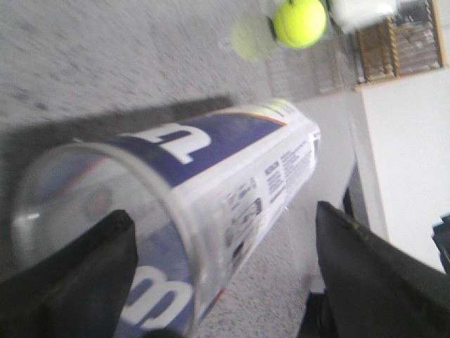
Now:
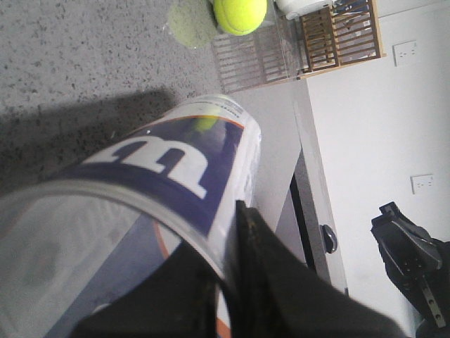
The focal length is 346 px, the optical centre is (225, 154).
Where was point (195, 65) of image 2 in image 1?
[256, 75]
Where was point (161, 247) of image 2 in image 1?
hidden
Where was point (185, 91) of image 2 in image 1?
[246, 98]
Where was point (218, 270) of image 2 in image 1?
moved
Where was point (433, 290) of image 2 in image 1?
out of view
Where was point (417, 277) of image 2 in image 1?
out of view
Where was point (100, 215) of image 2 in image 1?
hidden
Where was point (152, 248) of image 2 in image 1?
hidden
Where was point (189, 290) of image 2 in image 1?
on the gripper
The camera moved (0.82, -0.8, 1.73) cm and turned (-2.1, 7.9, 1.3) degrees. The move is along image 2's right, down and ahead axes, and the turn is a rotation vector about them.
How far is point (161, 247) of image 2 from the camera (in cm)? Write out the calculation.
In image 1: hidden, so can't triangulate
Depth ≈ 17.1 cm
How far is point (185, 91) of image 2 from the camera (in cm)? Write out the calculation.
In image 1: (246, 98)
Lens distortion: small
Without the rotation = (246, 98) rotated by (2.1, -7.9, -1.3) degrees = (197, 85)
Parallax in x = 197 - 185 = 12 px
Pixels from centre = 197 - 225 = -28 px
Depth = (focal length × move right - pixels from centre × move ahead) / parallax = (346 × 0.82 - (-28) × 1.73) / 12 = (283.72 - (-48.44)) / 12 = 332.16 / 12 = 27.7 cm
